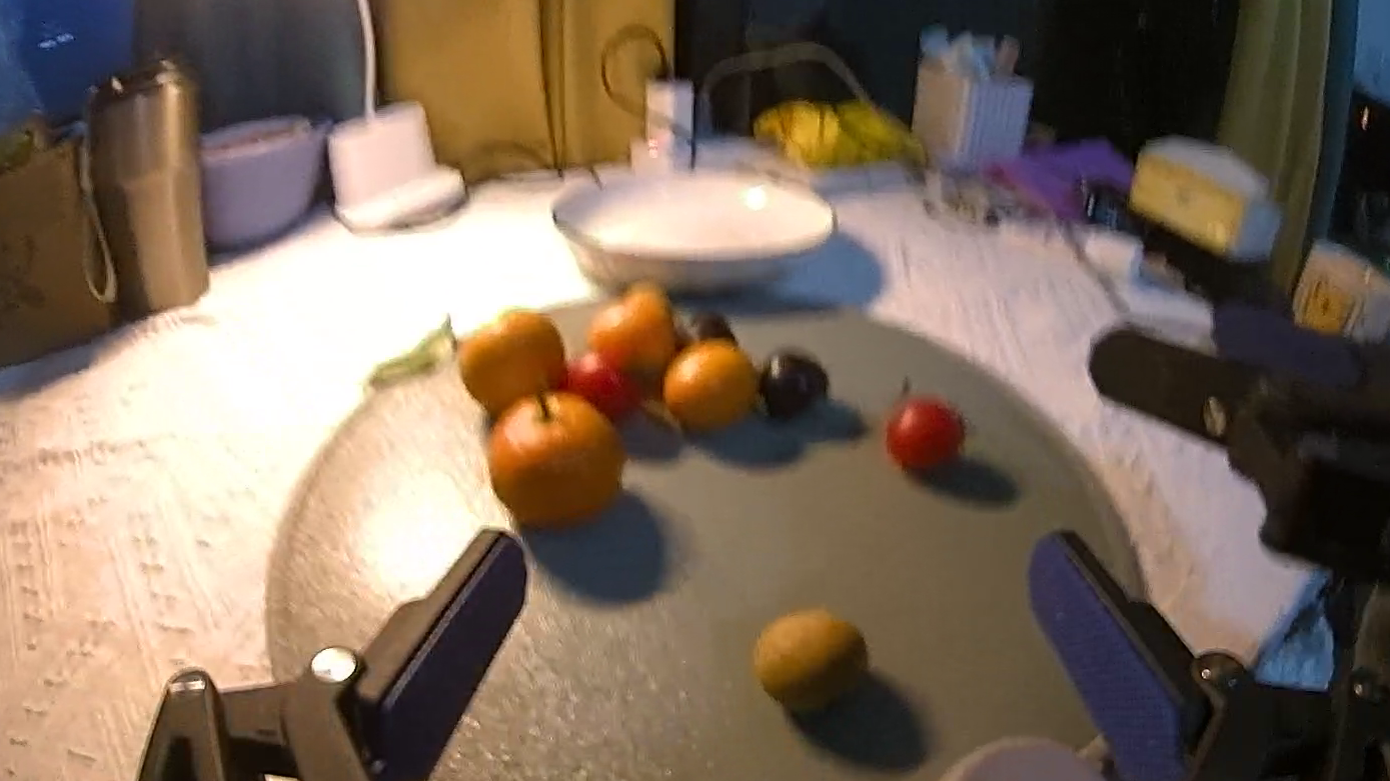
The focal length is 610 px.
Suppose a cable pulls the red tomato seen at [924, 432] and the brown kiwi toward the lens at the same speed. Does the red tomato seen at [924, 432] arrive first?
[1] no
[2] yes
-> 1
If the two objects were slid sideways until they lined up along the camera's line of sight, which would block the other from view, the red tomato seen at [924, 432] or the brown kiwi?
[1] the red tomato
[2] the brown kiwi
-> 2
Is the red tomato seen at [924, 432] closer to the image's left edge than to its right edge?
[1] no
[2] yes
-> 1
